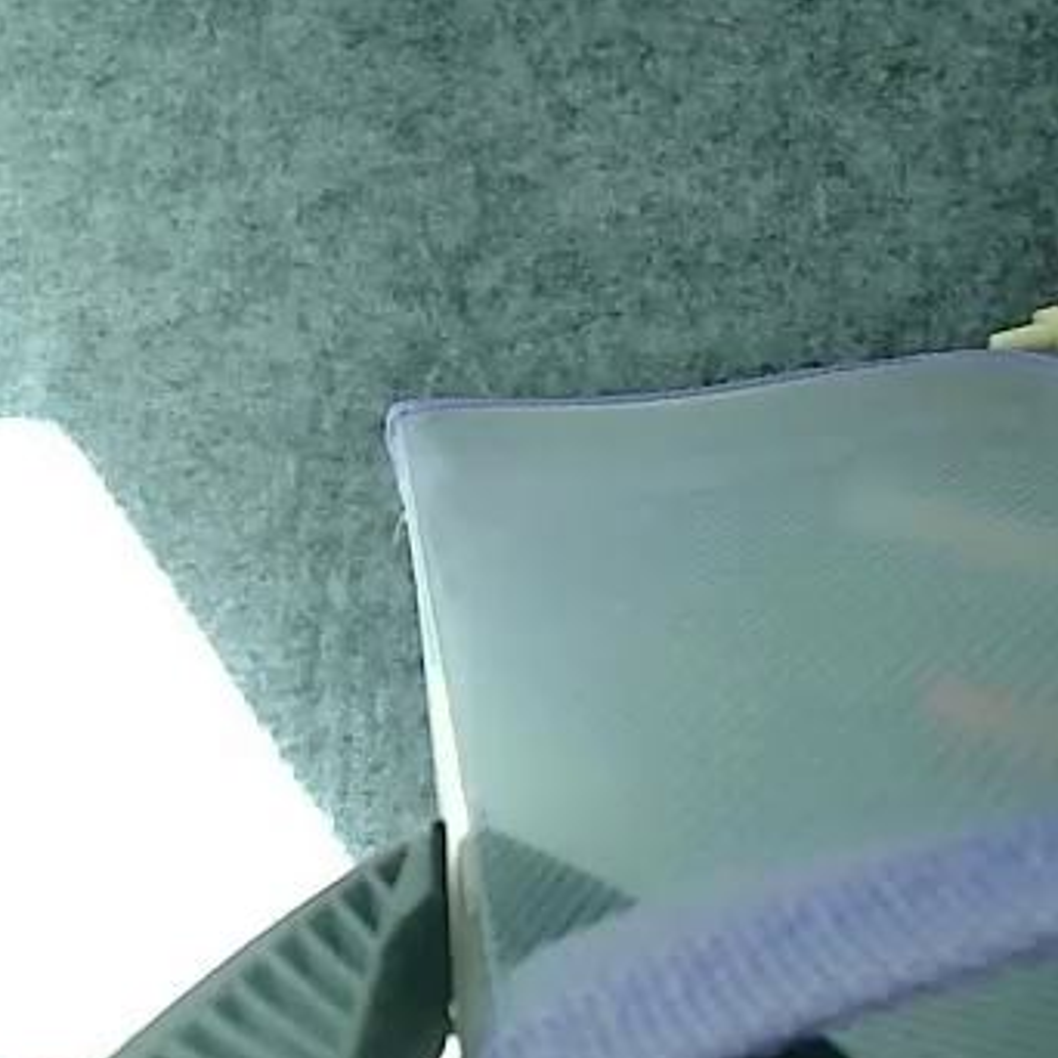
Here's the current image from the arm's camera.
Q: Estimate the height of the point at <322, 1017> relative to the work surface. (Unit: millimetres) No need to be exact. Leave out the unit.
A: 171
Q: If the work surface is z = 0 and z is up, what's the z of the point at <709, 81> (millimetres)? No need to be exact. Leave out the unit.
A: 0
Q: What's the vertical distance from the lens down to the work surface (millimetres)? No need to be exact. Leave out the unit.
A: 280
